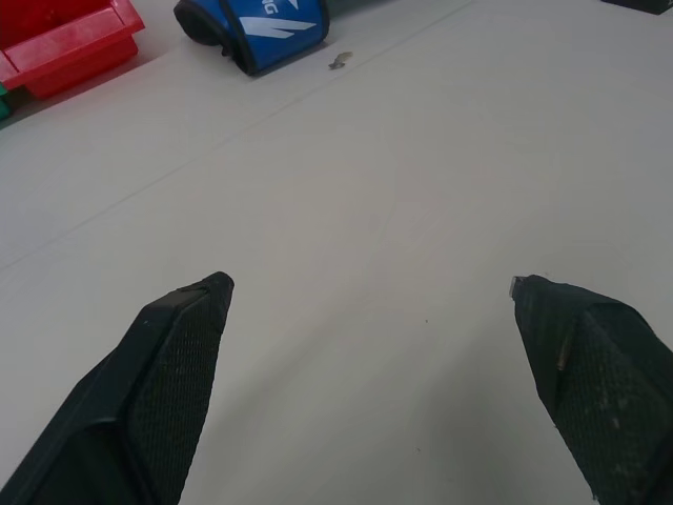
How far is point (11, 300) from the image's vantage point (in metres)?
0.228

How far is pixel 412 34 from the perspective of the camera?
1.058 feet

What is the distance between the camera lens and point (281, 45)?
0.317m

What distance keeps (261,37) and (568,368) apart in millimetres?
311

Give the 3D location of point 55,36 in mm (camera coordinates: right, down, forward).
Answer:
(-230, -179, 333)

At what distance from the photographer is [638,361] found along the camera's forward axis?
61 mm

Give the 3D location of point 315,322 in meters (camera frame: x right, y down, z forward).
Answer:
(-0.008, 0.028, 0.170)

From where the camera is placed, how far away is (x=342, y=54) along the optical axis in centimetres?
32.4

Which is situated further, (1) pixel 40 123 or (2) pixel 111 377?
(1) pixel 40 123

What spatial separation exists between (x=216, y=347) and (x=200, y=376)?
0.039 feet

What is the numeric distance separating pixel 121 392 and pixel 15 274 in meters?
0.242

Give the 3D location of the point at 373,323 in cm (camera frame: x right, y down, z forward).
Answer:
(1.5, 2.7, 16.5)

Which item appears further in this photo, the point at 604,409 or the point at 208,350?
the point at 208,350

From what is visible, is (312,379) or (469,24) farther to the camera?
(469,24)

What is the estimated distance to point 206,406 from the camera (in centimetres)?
8.6

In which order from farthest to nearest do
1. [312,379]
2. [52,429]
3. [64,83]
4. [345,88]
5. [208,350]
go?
[64,83] > [345,88] > [312,379] > [208,350] > [52,429]

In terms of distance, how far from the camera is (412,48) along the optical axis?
30.9 centimetres

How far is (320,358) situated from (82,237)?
0.182 m

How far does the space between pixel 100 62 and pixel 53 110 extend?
0.200ft

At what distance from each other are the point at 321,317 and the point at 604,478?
117mm

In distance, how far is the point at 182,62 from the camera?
36.9 cm

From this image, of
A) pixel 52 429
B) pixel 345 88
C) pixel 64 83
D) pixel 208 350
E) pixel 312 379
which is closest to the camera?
pixel 52 429

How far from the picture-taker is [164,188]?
0.262 metres
